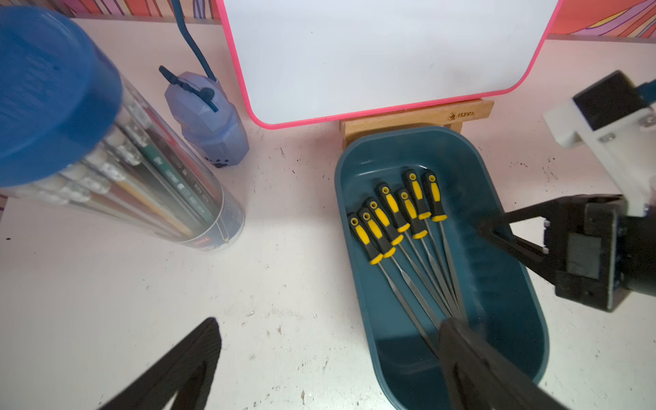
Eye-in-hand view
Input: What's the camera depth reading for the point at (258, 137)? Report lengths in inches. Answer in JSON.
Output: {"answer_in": 12.0}
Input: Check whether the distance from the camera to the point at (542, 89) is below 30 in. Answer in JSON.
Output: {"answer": true}
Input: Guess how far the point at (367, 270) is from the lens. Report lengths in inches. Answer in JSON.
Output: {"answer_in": 10.6}
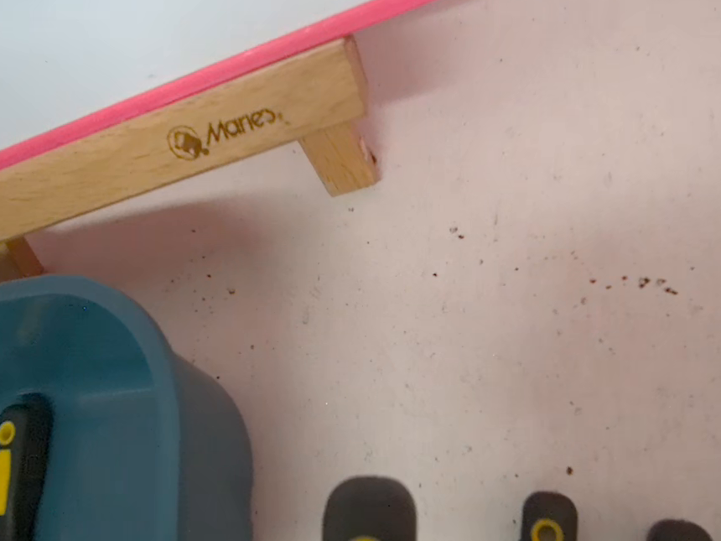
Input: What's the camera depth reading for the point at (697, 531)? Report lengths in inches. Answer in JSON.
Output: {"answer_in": 5.3}
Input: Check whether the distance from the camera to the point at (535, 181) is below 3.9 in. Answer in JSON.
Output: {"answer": false}
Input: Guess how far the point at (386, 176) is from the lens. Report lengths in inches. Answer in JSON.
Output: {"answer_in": 8.7}
